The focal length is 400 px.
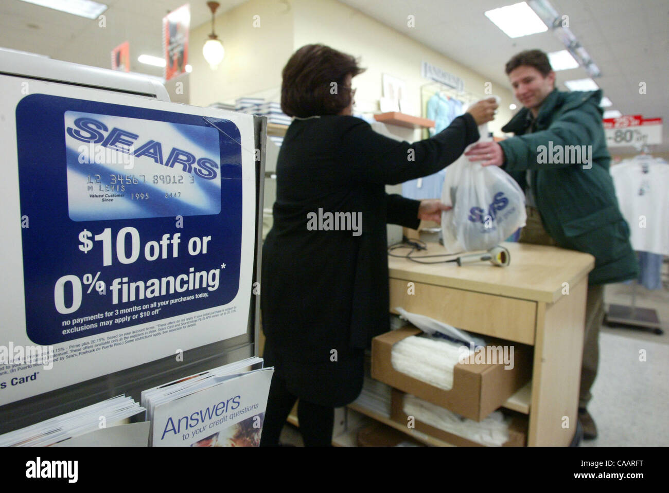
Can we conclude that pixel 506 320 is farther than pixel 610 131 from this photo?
No

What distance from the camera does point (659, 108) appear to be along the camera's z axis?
26.1 ft

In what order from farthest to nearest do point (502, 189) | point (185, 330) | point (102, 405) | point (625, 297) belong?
point (625, 297), point (502, 189), point (185, 330), point (102, 405)

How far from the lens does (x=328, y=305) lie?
46.0 inches

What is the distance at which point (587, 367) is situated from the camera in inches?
75.4

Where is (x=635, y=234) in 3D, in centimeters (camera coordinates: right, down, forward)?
(283, -12, 375)

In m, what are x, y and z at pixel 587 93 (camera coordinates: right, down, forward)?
(1.03, -0.63, 1.63)

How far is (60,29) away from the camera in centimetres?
45

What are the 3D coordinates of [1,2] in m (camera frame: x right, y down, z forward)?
(-0.35, -0.26, 0.42)

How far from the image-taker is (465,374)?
3.26 ft

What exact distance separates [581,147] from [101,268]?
5.61 ft

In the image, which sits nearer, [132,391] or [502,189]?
[132,391]

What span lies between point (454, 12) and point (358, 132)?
3.45 m

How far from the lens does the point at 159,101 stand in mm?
392

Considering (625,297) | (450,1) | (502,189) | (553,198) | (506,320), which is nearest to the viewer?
(506,320)

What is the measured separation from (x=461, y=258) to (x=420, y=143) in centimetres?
44

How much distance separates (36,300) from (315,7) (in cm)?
385

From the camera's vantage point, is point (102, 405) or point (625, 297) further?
point (625, 297)

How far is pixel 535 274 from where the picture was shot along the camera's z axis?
4.00 feet

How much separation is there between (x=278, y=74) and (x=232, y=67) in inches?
30.1

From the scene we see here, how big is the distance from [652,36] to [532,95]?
12.1 ft

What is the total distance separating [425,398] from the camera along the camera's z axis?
1126 millimetres

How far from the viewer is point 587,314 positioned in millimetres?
1814
